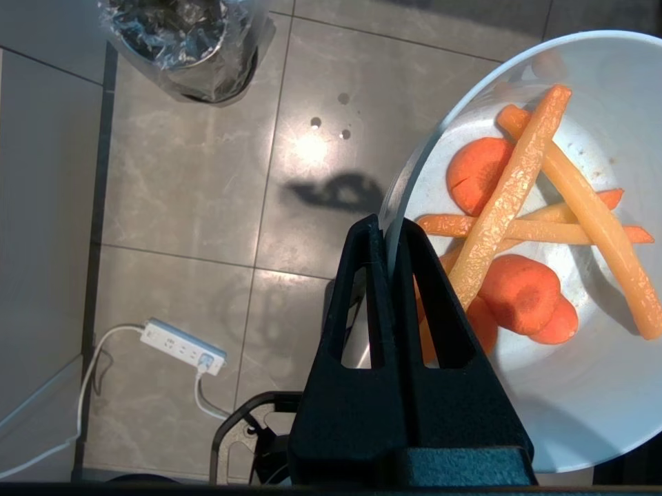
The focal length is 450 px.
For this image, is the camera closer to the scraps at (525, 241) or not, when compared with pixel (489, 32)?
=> yes
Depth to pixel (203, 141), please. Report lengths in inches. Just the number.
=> 41.6
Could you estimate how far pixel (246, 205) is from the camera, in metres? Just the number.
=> 1.087
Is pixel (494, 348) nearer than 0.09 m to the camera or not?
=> no
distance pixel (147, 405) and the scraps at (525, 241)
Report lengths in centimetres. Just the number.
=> 122.7
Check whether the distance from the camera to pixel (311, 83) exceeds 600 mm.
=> yes
